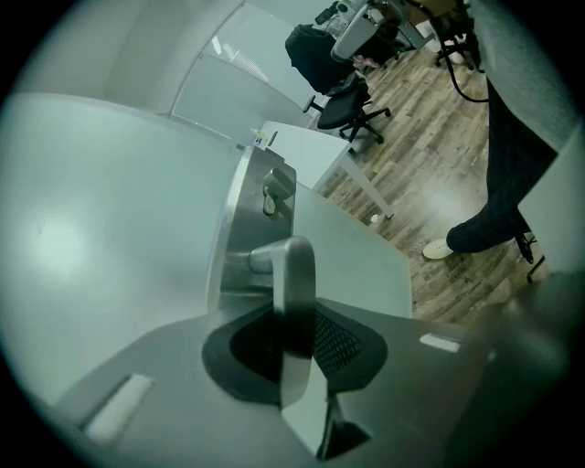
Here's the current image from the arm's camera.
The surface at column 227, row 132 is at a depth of 179 cm.
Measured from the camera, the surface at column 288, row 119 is 187 cm away.
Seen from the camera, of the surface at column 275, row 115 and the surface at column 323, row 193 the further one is the surface at column 275, row 115.
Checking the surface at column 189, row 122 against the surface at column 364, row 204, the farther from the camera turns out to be the surface at column 189, row 122.
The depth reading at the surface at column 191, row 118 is 146 cm.
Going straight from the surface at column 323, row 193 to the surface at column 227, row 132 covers 185 cm.
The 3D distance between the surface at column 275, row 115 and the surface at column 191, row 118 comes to 133 cm.
